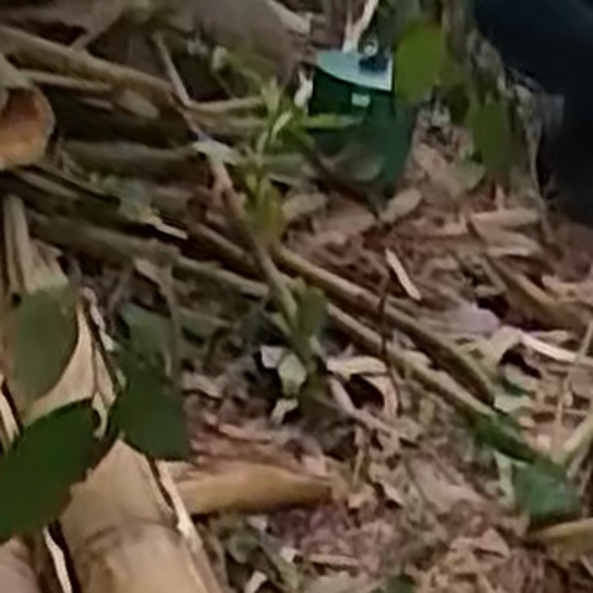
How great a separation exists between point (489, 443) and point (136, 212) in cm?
37.6

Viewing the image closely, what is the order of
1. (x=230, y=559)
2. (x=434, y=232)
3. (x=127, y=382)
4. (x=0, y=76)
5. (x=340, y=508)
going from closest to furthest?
(x=127, y=382), (x=230, y=559), (x=340, y=508), (x=0, y=76), (x=434, y=232)

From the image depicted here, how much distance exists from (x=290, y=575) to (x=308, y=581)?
0.01 meters

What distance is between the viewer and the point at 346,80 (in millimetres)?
1726

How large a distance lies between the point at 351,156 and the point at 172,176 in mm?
354

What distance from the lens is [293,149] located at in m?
1.50

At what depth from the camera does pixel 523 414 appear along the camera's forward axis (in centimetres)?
122.2

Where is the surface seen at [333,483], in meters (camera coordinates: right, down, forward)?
(0.028, 0.141, 1.066)

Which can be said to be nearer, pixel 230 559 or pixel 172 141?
pixel 230 559

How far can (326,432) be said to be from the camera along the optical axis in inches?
44.06

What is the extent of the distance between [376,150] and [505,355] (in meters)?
0.45

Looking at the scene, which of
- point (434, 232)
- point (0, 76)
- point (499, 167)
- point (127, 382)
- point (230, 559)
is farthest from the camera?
point (499, 167)

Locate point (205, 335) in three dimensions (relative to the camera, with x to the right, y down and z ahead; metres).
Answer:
(-0.080, 0.034, 1.250)

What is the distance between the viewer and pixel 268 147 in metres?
1.52

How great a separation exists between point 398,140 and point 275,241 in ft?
1.29

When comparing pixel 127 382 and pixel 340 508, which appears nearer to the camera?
pixel 127 382

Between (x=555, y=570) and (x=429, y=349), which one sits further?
(x=429, y=349)

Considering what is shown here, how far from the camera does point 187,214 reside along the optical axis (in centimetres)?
137.5

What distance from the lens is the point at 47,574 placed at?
872 millimetres

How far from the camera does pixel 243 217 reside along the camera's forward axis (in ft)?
4.48

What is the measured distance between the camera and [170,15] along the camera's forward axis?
1.56m

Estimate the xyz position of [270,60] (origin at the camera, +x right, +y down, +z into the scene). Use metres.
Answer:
(-0.029, -0.267, 1.653)
